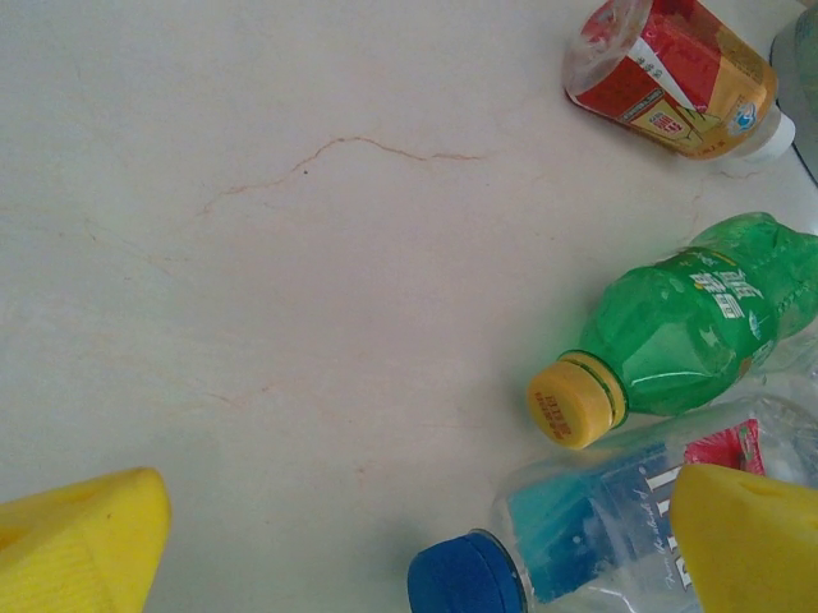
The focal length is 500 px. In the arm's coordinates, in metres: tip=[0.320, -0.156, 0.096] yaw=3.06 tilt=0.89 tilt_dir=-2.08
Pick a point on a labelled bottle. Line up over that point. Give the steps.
Labelled bottle: at (601, 525)
Spot straight below the gripper: (306, 489)
Offset right in the picture ≈ 0.074 m
Offset up in the picture ≈ -0.011 m
Picture right, in the arm's axes = (cos(yaw), sin(yaw)) = (cos(3.06), sin(3.06)) = (-0.997, 0.082)
Picture up, in the arm's axes = (-sin(yaw), cos(yaw)) = (-0.082, -0.997)
Move = offset right × picture right + offset up × picture up = 0.074 × (-0.997, 0.082) + (-0.011) × (-0.082, -0.997) = (-0.073, 0.017) m
New position = tip + move = (0.320, -0.156) + (-0.073, 0.017) = (0.247, -0.139) m
Length of the move = √((-0.073)² + 0.017²) = 0.075 m
Already lined up (within 0.02 m)? 0.075 ≥ 0.02, so no
